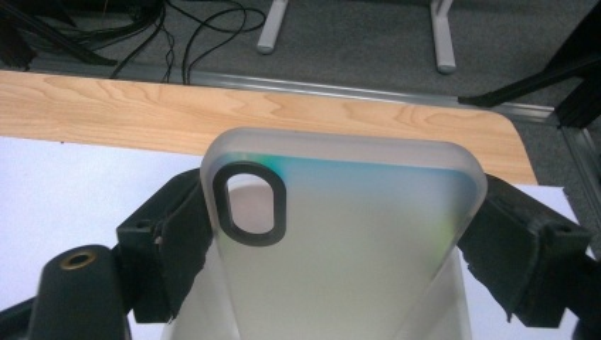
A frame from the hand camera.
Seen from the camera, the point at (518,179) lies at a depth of 26.5 centimeters.
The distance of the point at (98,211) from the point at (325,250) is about 19.9 centimeters.
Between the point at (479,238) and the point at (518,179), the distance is 23.2 centimeters.
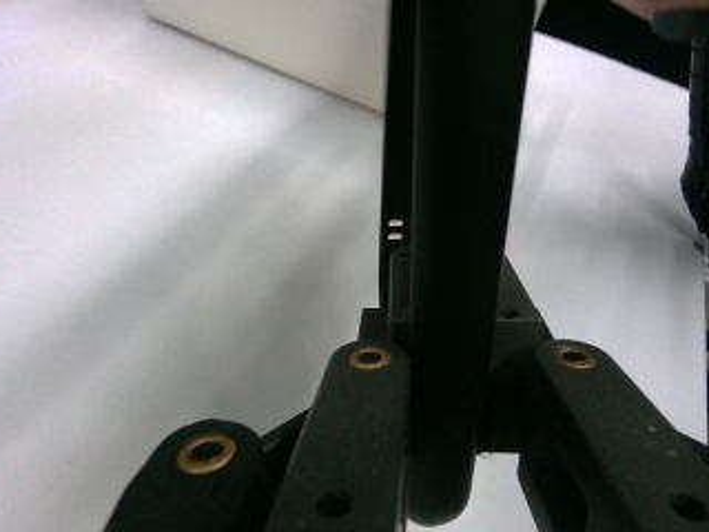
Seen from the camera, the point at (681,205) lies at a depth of 30.5 centimeters.
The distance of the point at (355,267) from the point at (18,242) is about 14.9 centimeters.
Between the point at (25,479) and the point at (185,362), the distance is 5.9 centimeters.
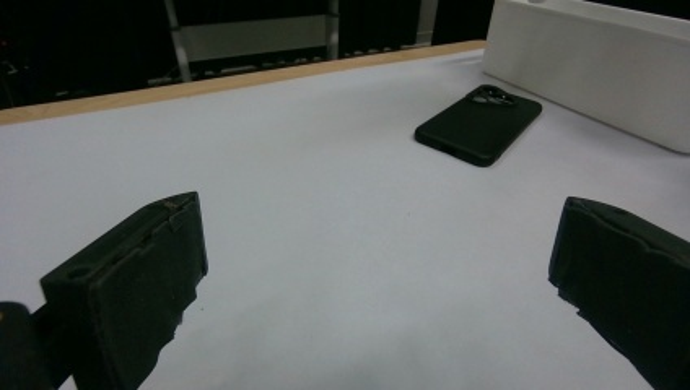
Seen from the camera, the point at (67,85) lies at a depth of 159.8 centimeters.
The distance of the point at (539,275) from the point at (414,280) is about 7.7 centimeters.
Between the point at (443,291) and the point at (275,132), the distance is 21.2 centimeters.
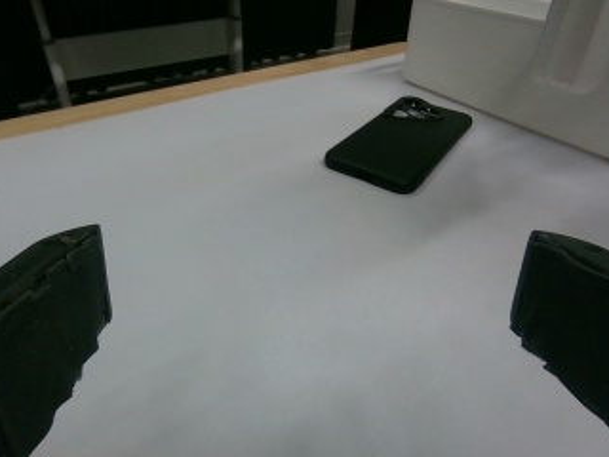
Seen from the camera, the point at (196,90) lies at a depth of 50.7 centimeters.
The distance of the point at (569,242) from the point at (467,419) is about 12.4 centimeters.
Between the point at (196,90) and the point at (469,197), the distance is 35.3 centimeters.
